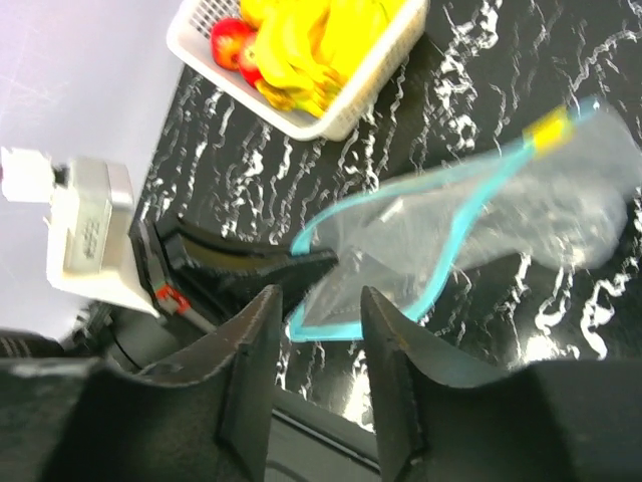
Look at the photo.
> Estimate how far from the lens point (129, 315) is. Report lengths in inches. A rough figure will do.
It's roughly 9 inches from the lens.
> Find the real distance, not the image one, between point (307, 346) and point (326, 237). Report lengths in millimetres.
Somewhere around 269 millimetres.
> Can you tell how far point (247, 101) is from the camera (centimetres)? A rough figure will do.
That's 49 centimetres.
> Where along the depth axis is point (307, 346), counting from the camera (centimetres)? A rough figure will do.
Looks like 51 centimetres.
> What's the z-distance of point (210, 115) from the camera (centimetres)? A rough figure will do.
About 67 centimetres.
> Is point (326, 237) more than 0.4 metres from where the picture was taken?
nope
